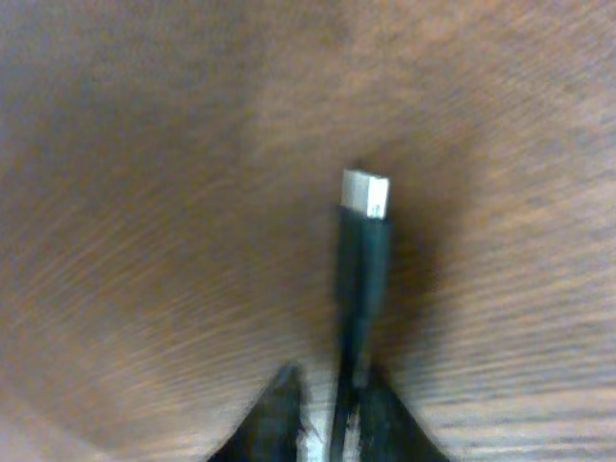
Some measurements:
Prompt: Please compute the straight-line distance between the spot at column 279, row 277 and the spot at column 425, row 168. (Unit: inches) No need to be exact. Don't use digits.
Response: two inches

Prompt: How far off is the spot at column 407, row 139 from the spot at column 379, row 254? (Unit: inches) No need to be exact. Don't use digits.
Response: one inch

Prompt: Estimate the camera's range to the spot at column 425, row 168. (Unit: inches) No need to be exact. Don't use digits.
Response: three inches

Prompt: Depth estimate for the spot at column 261, row 42, please. (Unit: inches) No need to be exact. Don't use digits.
Response: three inches

Prompt: How far does the spot at column 379, row 254 lie from the point of view of this shot? (Unit: inches) No need to be exact. Don't use digits.
Response: three inches

Prompt: What is the Euclidean distance between the spot at column 216, row 421 and the spot at column 347, row 181? (Unit: inches) No need to be exact. Don't use digits.
Response: four inches

Prompt: Which sits in front relative to the camera, the spot at column 407, row 139 or the spot at column 279, row 277?
Response: the spot at column 407, row 139

